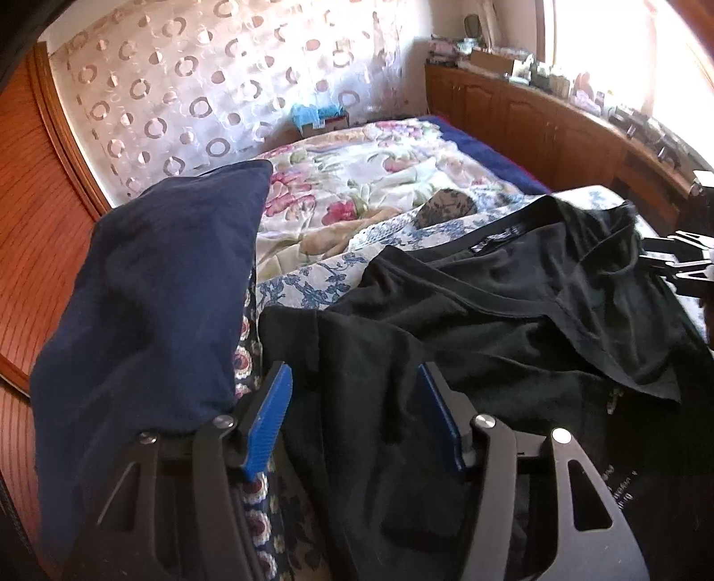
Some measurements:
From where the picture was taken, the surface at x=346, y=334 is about 15.4 centimeters away.
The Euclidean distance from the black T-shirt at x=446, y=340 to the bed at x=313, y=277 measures 11.6 centimeters.
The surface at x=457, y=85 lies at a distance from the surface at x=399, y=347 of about 193.3 centimeters.
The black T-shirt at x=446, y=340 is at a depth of 16.6 centimeters.
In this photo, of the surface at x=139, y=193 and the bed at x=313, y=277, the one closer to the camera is the bed at x=313, y=277.
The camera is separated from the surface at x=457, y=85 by 131.3 centimeters.
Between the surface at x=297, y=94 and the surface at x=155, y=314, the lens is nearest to the surface at x=155, y=314.
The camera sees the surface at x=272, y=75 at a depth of 121.4 centimeters.
